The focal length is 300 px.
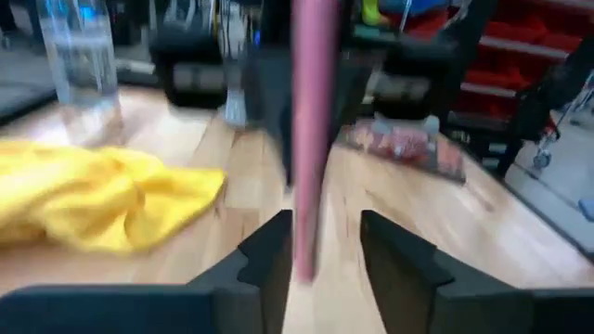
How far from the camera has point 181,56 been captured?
0.172m

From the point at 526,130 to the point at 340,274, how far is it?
737mm

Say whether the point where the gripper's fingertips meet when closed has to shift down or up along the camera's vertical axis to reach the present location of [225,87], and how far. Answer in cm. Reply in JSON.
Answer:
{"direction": "up", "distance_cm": 7.1}

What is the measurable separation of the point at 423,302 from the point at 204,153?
1.336ft

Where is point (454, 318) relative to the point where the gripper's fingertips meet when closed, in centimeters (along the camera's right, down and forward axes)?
(1.7, 0.7, -5.7)

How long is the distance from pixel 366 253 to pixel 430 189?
0.389 m

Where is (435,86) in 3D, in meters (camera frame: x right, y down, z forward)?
(0.084, -0.052, 0.185)

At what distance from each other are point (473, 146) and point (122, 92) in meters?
0.818

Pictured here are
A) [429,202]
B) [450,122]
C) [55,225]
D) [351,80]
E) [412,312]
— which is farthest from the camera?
[450,122]

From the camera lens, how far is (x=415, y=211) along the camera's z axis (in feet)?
1.258

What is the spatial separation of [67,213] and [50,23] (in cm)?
35.9

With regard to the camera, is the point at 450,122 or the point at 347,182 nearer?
the point at 347,182

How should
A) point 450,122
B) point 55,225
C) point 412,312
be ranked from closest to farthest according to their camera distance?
1. point 412,312
2. point 55,225
3. point 450,122

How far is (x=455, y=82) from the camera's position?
700mm

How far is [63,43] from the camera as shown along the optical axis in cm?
43.6

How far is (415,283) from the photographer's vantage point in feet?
0.216

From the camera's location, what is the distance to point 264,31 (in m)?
0.189

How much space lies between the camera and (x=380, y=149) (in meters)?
0.548

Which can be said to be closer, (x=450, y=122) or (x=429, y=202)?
(x=429, y=202)

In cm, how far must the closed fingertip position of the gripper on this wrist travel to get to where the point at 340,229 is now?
22.6

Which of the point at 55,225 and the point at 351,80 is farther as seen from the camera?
the point at 55,225

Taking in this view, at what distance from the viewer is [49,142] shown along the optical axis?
386 millimetres

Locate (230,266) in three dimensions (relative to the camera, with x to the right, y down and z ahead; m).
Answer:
(-0.015, 0.021, 0.065)

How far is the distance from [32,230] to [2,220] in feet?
0.093

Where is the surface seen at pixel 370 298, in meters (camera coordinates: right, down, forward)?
(0.060, 0.109, 0.254)

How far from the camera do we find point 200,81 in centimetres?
18.7

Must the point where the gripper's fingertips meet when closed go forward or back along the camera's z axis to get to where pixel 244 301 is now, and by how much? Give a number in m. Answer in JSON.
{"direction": "back", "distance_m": 0.062}
